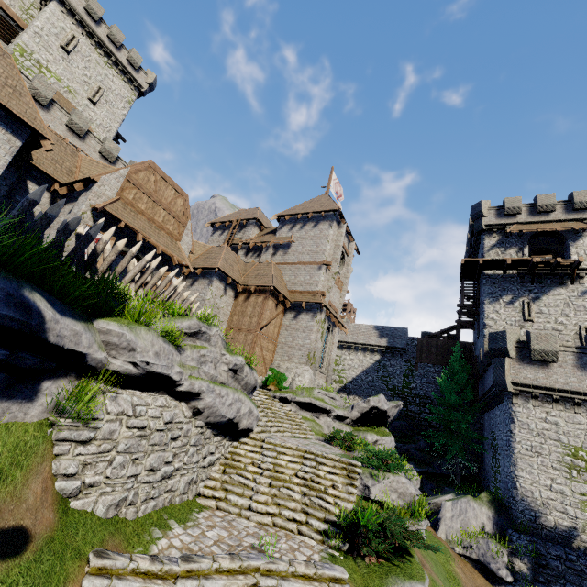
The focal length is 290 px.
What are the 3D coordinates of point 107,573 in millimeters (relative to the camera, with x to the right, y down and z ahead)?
(-3327, 5020, 5258)

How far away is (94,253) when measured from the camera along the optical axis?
891cm

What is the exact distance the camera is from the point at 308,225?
91.4ft

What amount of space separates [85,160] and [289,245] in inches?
637

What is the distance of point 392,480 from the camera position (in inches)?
443

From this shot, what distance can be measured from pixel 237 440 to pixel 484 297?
25.5 metres

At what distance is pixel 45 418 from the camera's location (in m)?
5.61

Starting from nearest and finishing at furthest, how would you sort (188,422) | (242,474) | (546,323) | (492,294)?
(188,422) → (242,474) → (546,323) → (492,294)

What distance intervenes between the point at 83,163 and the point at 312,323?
18.2 meters

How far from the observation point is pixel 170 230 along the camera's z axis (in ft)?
59.1

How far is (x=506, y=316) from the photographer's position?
2561 centimetres

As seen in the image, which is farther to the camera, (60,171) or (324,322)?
(324,322)

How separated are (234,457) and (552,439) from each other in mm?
18830

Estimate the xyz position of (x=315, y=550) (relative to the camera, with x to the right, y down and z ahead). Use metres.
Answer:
(0.59, 7.03, 8.02)

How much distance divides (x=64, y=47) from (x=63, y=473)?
41.5m

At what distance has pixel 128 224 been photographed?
14883 mm

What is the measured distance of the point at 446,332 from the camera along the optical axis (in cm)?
3556

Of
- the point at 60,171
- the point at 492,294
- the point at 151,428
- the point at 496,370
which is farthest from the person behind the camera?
the point at 492,294

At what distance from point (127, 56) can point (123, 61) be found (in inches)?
35.9

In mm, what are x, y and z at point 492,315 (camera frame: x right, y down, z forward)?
(17736, 1916, 26094)

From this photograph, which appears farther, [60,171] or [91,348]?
[60,171]

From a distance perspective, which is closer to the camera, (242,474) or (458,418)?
(242,474)

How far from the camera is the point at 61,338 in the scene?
5.22 metres
